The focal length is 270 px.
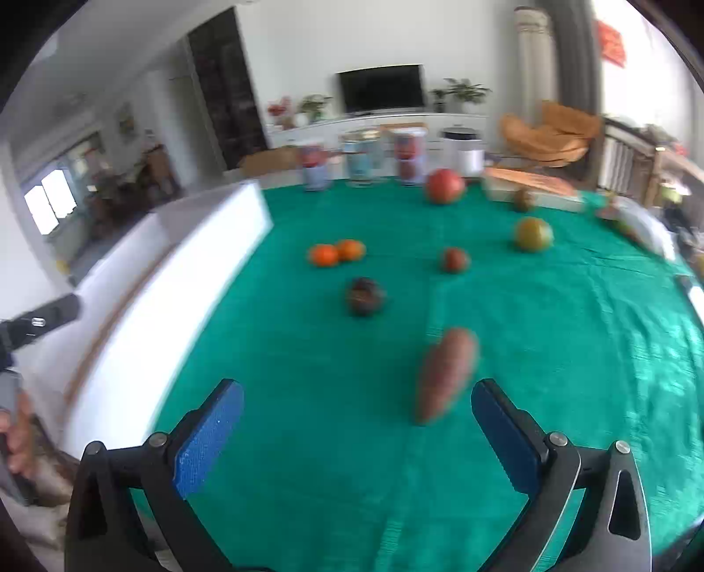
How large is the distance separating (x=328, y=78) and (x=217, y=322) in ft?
10.00

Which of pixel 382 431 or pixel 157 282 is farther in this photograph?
pixel 157 282

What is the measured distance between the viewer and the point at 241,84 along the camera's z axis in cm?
217.6

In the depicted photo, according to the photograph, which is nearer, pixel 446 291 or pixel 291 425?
pixel 291 425

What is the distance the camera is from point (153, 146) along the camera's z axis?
2.72 meters

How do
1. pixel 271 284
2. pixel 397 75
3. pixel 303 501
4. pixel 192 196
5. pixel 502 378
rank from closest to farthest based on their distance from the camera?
pixel 303 501 < pixel 502 378 < pixel 271 284 < pixel 192 196 < pixel 397 75

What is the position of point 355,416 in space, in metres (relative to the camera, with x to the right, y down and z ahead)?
(-0.001, 0.090, 0.203)

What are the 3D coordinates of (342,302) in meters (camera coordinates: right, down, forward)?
(-0.015, 0.000, 0.296)

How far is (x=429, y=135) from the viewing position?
7.512 ft

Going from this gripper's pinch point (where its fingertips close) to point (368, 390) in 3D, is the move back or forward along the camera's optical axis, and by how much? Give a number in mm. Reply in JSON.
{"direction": "forward", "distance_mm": 89}

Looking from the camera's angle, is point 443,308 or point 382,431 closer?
point 382,431

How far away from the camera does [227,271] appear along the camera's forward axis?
1.210 ft

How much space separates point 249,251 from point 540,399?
17.14 inches

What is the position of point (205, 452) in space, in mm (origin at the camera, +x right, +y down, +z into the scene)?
(-51, 50, 70)

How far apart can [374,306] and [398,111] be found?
2866 millimetres

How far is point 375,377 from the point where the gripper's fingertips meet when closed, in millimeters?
102

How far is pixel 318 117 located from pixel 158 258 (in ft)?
9.10

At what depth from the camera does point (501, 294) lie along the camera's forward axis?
0.27 m

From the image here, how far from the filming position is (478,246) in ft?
1.09

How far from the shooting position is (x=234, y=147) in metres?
2.80

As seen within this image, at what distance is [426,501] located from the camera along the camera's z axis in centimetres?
14.6

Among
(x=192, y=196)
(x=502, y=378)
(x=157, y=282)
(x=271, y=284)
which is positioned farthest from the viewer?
(x=192, y=196)

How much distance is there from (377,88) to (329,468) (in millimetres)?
3063

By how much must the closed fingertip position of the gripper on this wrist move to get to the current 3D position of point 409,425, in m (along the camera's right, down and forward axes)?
(0.040, 0.058, 0.061)

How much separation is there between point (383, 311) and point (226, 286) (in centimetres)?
23.0

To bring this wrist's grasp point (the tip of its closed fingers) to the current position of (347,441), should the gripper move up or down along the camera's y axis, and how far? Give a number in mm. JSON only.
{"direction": "down", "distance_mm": 70}

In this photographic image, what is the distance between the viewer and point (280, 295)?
1.054 feet
